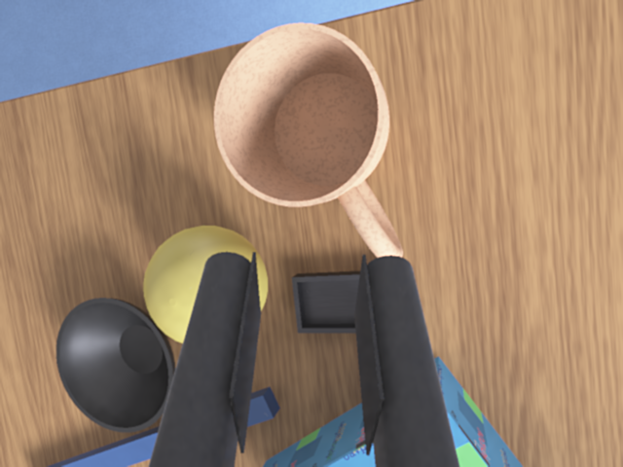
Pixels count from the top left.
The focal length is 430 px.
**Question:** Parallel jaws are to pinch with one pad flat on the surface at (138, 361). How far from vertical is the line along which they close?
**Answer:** 0°.

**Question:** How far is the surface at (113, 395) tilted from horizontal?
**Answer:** 47°.

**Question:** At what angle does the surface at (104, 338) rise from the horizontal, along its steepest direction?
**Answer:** 41°.

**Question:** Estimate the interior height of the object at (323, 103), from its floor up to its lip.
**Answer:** 6 cm.

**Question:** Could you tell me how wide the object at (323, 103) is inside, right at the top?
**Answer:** 7 cm.

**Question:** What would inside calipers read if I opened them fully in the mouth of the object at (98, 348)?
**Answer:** 8 cm.

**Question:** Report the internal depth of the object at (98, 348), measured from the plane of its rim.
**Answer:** 3 cm.

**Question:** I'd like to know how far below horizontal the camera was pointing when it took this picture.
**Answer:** 72°.

